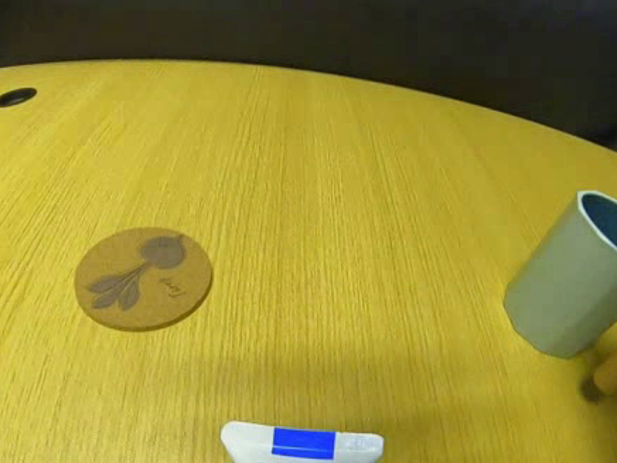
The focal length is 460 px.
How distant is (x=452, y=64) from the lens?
0.605 m

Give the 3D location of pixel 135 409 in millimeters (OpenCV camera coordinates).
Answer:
(-89, 99, 200)

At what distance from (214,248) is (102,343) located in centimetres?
10.7

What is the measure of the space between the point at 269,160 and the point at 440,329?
0.228 metres

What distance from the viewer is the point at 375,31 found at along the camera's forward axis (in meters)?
0.564

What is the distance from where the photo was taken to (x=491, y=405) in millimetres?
240

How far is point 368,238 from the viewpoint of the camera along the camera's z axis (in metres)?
0.343

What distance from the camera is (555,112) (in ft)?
2.186

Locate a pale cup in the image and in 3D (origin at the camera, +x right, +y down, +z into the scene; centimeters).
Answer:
[585, 273], at (16.5, 2.0, 23.4)

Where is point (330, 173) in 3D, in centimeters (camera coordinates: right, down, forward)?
(2.0, -6.1, 40.9)

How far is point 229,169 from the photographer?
1.269 feet

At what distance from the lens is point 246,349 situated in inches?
9.59

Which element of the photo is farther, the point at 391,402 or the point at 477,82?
the point at 477,82

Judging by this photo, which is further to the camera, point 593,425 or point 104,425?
point 593,425

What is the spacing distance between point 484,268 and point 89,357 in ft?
0.962

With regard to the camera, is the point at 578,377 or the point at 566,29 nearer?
the point at 578,377

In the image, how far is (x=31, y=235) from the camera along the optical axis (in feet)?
0.931

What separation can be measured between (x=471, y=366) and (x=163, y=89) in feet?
1.541

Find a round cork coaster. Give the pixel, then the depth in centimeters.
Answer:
(142, 278), 26.7 centimeters
